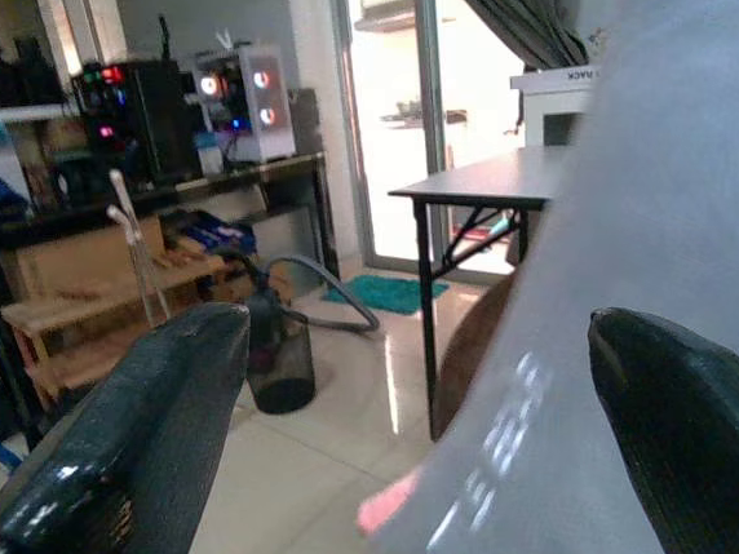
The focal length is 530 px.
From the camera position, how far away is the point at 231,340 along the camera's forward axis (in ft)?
0.30

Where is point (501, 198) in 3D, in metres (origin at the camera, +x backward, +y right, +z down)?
(-0.973, 0.244, -0.145)

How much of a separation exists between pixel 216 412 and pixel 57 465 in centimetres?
2.9

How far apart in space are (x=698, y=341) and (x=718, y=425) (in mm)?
15

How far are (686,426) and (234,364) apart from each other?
7.2 centimetres

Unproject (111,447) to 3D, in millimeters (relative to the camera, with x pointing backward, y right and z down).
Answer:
(-60, -29, 19)

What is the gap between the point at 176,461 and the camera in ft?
0.23

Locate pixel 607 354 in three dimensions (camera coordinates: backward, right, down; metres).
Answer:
(-0.094, 0.043, 0.014)

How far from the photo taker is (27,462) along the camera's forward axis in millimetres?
61

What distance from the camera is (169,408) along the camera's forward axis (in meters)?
0.07

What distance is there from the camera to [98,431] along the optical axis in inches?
2.42

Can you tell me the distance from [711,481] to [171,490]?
7.0 centimetres

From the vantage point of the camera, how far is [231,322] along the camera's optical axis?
0.09m

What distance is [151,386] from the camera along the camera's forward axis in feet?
0.22

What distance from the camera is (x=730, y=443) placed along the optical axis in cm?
6.5

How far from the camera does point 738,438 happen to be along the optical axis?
0.06 m
